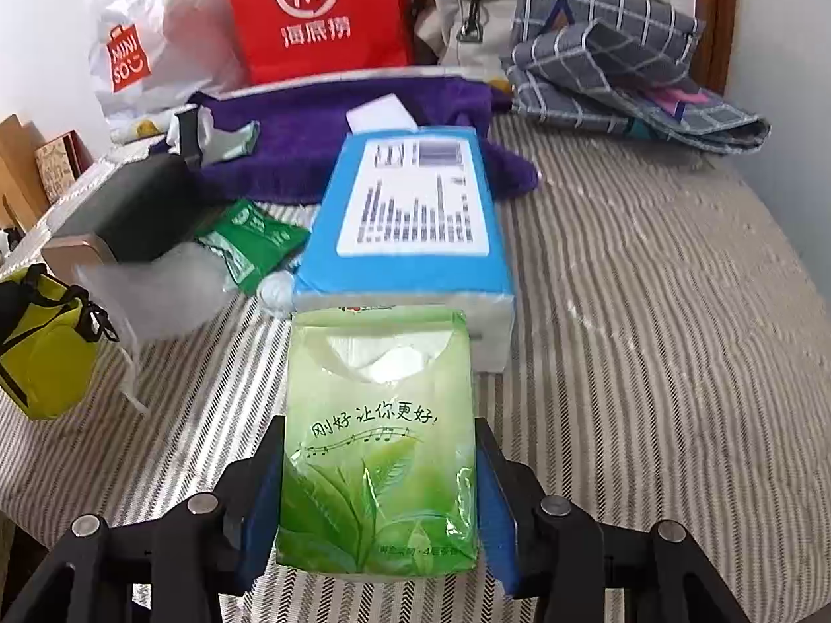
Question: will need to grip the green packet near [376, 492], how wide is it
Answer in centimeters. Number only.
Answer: 4.9

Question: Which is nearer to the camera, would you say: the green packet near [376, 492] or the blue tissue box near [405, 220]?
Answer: green packet

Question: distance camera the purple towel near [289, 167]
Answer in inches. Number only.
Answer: 11.4

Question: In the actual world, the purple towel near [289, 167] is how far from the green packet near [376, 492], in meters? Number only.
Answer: 0.260

